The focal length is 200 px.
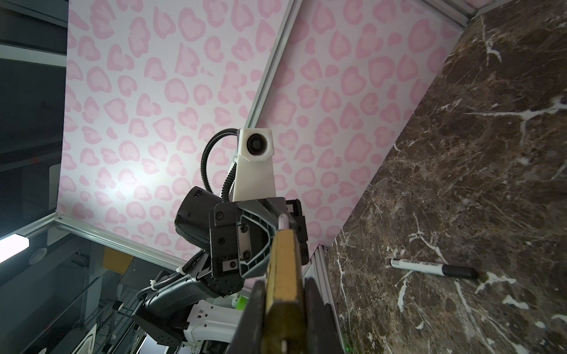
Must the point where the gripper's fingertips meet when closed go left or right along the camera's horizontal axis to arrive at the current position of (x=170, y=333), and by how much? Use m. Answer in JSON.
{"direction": "left", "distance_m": 0.223}

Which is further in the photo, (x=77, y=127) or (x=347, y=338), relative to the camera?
(x=77, y=127)

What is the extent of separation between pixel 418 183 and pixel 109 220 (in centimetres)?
98.6

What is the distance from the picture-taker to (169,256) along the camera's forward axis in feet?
2.531

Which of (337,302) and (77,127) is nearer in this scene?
(337,302)

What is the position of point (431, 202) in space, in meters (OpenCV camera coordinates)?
(0.278, 0.043, 0.371)

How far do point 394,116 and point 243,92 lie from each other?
17.93 inches

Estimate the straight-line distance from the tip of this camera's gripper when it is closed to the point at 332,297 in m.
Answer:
0.538

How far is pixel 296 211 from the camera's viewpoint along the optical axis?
0.752ft

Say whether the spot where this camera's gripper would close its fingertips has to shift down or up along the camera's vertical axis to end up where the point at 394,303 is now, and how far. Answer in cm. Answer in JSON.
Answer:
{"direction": "down", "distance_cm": 16.3}

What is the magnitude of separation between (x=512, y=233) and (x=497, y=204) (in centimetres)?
4.1

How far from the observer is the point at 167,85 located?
58.3cm

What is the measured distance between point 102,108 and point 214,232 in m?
0.686

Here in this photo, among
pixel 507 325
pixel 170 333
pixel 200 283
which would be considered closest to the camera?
pixel 507 325

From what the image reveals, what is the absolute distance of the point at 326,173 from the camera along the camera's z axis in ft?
2.168

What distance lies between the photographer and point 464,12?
475 mm

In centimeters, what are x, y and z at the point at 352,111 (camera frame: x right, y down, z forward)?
(20.9, -18.7, 59.4)

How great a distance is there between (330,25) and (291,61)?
0.419ft

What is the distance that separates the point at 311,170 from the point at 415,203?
31.9cm

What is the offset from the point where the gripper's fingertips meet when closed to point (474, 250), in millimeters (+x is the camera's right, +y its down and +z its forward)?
(270, 44, 182)

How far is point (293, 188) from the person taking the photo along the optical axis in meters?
0.683

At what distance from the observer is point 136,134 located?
63.2 cm

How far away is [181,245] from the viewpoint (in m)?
0.762

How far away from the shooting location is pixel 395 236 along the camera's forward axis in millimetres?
421

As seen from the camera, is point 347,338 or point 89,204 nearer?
point 347,338

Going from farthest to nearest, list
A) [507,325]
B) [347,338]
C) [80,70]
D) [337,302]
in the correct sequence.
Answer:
[80,70] → [337,302] → [347,338] → [507,325]

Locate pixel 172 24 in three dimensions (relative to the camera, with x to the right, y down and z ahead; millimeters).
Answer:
(-293, -387, 531)
